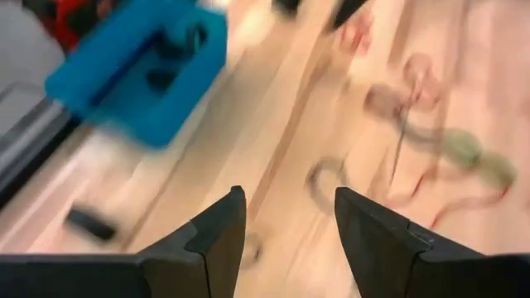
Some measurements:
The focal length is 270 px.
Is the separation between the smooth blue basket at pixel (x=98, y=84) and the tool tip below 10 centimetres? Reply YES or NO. NO
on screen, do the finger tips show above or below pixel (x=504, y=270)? above
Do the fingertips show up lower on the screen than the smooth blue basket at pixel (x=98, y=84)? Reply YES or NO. YES
